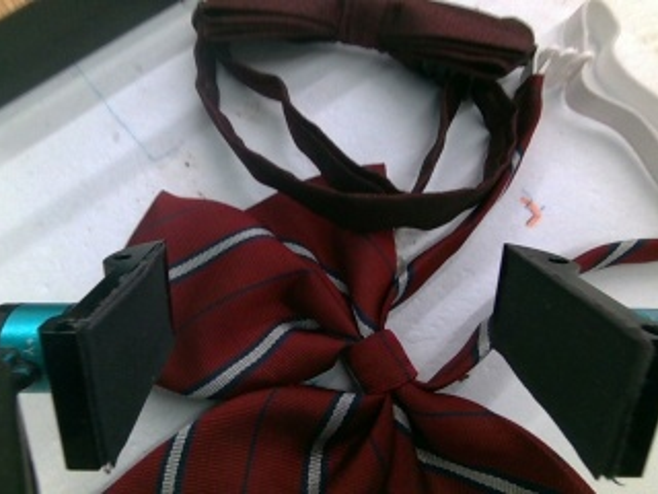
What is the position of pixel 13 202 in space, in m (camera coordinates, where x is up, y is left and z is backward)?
(0.016, 0.117, -0.155)

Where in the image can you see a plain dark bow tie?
[367, 31]

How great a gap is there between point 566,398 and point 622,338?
1.8cm

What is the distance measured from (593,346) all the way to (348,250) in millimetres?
73

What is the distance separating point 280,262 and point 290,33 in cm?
9.1

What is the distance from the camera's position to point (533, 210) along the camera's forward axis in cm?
16.0

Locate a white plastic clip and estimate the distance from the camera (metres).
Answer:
(642, 124), 0.161 metres

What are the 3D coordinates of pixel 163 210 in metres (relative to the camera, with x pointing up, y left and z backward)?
(0.012, 0.054, -0.141)

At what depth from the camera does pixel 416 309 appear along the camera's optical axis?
14.7cm

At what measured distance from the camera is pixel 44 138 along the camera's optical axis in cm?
16.4

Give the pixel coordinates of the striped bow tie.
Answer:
(295,340)

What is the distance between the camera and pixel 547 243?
15.6 cm

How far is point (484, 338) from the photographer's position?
0.458 feet

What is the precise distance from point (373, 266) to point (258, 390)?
48 millimetres

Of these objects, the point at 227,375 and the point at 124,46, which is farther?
the point at 124,46

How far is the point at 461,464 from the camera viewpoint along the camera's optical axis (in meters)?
0.100

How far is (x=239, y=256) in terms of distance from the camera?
12.3cm

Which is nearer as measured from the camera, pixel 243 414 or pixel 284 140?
pixel 243 414

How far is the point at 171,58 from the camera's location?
0.179 metres

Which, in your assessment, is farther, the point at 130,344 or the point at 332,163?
the point at 332,163
